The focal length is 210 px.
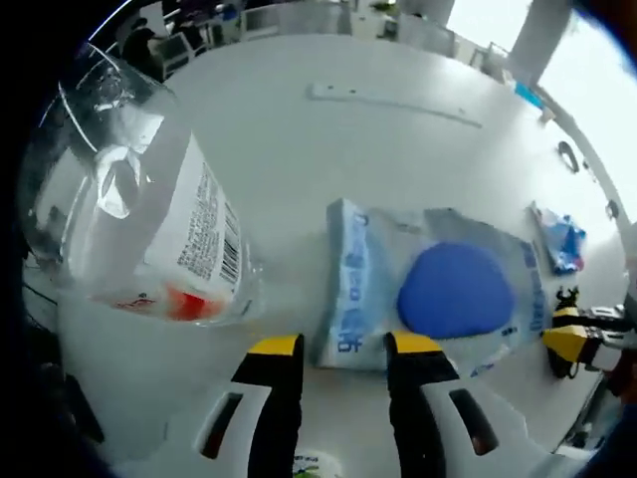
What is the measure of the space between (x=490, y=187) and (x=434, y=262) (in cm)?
15.1

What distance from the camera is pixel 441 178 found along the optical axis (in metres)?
0.192

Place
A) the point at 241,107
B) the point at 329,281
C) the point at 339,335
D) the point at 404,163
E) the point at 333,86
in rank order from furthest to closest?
the point at 333,86, the point at 241,107, the point at 404,163, the point at 329,281, the point at 339,335

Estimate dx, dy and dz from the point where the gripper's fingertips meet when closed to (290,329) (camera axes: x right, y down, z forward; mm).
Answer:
(-29, 5, 3)

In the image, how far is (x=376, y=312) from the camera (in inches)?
5.07

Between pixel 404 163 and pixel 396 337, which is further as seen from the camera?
pixel 404 163

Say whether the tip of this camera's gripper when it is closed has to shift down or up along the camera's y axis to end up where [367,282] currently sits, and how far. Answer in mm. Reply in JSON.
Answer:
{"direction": "up", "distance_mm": 26}

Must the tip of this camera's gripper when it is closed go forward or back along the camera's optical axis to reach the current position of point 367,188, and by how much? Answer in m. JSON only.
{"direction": "forward", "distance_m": 0.052}

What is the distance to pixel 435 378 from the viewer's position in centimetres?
6.6

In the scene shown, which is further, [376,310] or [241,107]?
[241,107]

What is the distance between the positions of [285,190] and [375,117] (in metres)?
0.155

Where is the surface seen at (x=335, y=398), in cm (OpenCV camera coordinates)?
(-0.2, 10.0, 11.1)

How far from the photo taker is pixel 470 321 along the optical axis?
12.8 cm

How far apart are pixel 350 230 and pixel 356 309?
48 mm

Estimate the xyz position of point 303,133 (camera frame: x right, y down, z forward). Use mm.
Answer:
(-37, -117, 200)

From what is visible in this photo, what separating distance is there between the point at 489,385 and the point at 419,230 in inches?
5.98

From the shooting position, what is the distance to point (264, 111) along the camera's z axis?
8.51 inches

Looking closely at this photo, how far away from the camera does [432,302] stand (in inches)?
5.16

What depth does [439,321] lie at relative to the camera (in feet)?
0.415

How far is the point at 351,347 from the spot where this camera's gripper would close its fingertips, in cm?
1.7

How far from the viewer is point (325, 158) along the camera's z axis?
0.612ft

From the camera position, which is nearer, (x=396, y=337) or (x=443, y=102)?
(x=396, y=337)

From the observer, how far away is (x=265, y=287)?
0.137 metres

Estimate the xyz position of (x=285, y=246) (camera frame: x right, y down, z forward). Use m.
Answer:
(-0.038, 0.001, 0.149)

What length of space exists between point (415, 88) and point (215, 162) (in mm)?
347

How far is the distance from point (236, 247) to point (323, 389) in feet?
0.343

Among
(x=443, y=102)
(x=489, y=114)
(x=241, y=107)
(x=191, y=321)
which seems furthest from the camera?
(x=489, y=114)
